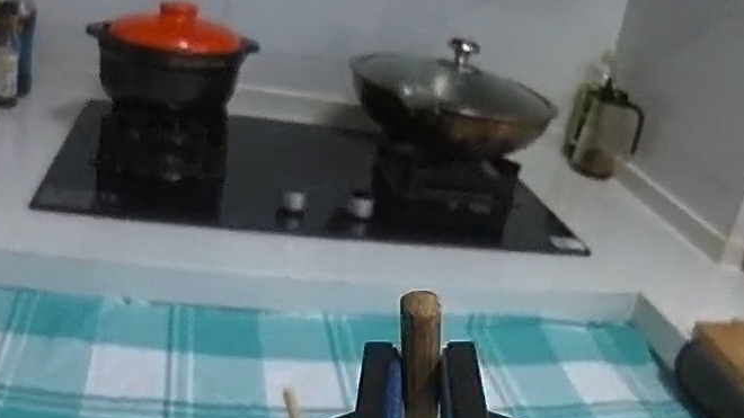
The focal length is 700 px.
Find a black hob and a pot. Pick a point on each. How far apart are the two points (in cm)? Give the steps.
Black hob: at (258, 175), depth: about 96.2 cm
Pot: at (471, 118), depth: about 92.7 cm
Difference across the image: about 30.4 cm
Depth difference = 96.2 - 92.7 = 3.5 cm
Straight-line distance = sqrt(difference across the image^2 + depth difference^2) = sqrt(30.4^2 + 3.5^2) = 30.6 cm
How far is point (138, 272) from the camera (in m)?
0.696
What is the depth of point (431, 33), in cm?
128.4
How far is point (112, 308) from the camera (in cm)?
68.7
